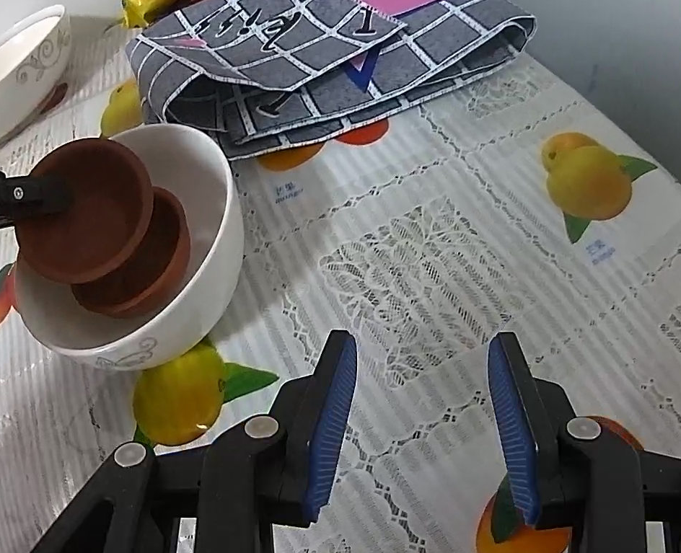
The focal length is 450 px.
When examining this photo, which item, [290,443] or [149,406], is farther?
[149,406]

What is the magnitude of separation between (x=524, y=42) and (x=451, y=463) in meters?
0.25

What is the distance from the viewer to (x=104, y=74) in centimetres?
36.6

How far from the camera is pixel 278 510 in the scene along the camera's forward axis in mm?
72

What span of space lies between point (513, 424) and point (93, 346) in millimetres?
180

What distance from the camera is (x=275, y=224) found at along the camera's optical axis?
9.42 inches

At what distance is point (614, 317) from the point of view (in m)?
0.18

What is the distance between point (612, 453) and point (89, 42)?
588 mm

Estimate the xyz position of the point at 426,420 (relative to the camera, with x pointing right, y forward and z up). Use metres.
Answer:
(0.034, 0.177, -0.061)

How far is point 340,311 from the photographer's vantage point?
20.8 centimetres

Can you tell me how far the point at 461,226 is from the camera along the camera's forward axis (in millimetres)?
221

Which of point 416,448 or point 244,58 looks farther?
point 244,58

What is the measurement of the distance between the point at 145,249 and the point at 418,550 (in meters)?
0.18

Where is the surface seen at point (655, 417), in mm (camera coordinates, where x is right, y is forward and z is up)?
(135, 155, -68)

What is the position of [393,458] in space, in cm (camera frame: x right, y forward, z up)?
(1.9, 17.2, -7.5)

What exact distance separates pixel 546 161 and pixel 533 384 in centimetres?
18.6

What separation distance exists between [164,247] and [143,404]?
0.254 feet

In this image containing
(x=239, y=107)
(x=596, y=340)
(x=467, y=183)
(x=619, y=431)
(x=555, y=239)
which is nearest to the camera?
(x=619, y=431)

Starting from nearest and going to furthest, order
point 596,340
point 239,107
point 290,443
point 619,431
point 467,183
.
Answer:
point 290,443, point 619,431, point 596,340, point 467,183, point 239,107

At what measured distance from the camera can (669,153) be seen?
0.33 m

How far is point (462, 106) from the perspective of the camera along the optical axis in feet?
0.86

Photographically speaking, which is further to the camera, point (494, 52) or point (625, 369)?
point (494, 52)

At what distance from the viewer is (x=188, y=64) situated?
218 mm
